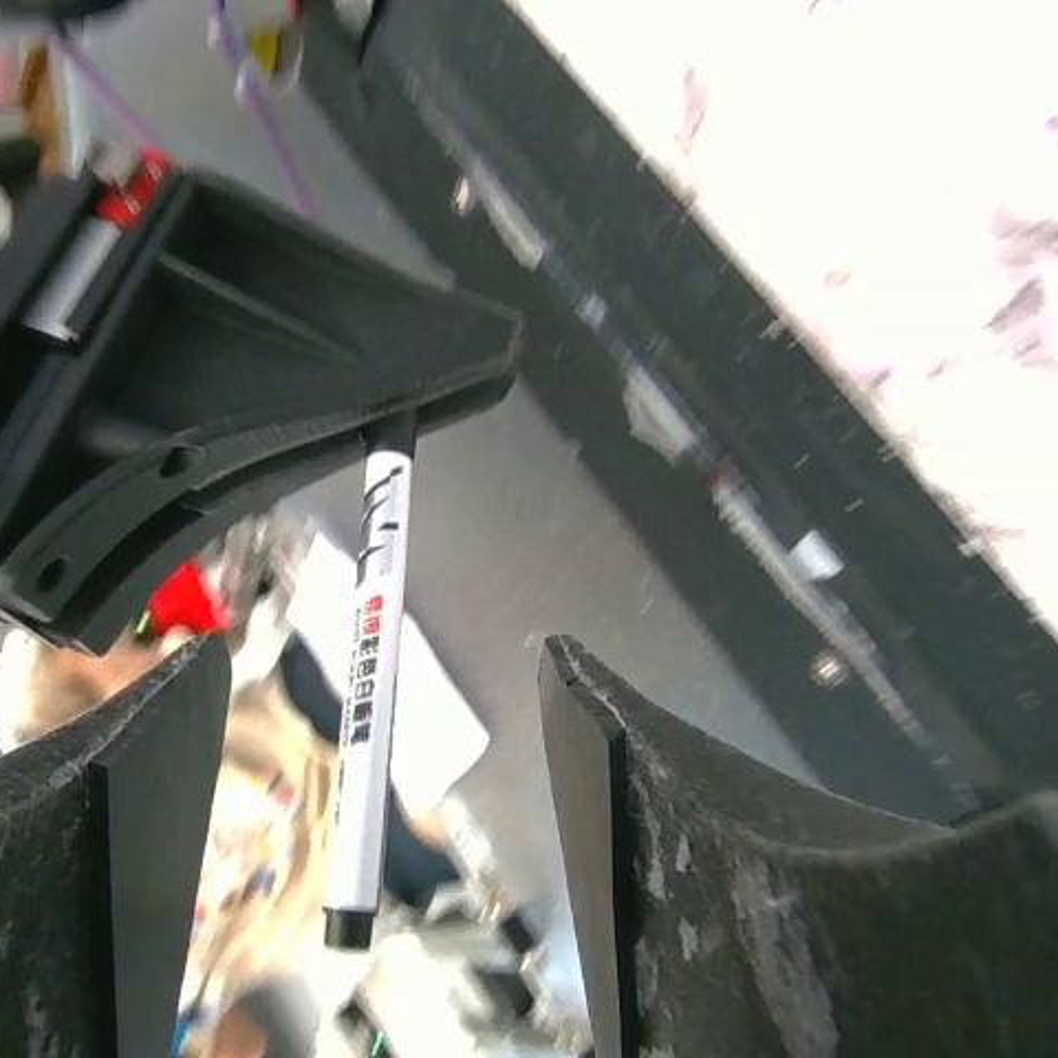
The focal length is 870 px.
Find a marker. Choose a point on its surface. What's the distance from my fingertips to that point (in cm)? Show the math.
Where the fingertips would meet: pixel (382, 649), depth: about 14.9 cm
Marker: pixel (369, 706), depth: about 16.7 cm
Forward = object depth - fingertip depth = 16.7 - 14.9 = 1.8 cm
Right of the fingertips: about -0.3 cm
Down from the fingertips: about 1.4 cm
Straight-line distance = sqrt(forward^2 + right^2 + down^2) = sqrt(1.8^2 + (-0.3)^2 + 1.4^2) = 2.3 cm
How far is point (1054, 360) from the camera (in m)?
0.21
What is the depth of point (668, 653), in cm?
38.7
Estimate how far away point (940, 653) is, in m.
0.28
